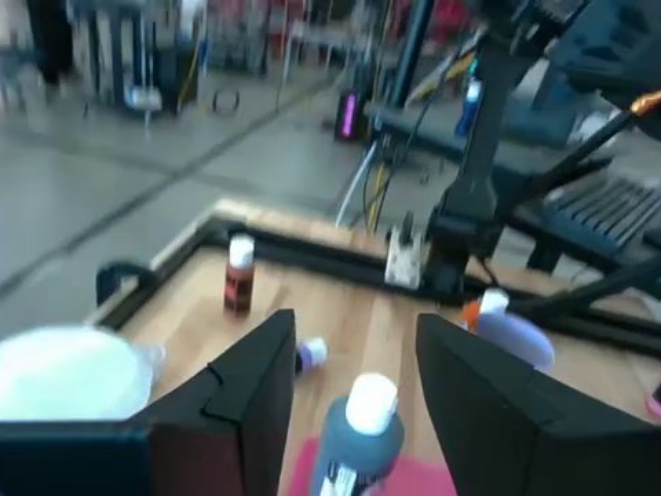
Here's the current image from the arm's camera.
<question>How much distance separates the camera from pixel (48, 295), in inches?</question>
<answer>70.5 in</answer>
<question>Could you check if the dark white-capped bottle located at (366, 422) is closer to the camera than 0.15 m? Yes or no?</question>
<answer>no</answer>
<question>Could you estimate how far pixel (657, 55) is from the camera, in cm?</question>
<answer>24.7 cm</answer>
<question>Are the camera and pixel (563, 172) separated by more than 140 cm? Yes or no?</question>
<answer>no</answer>
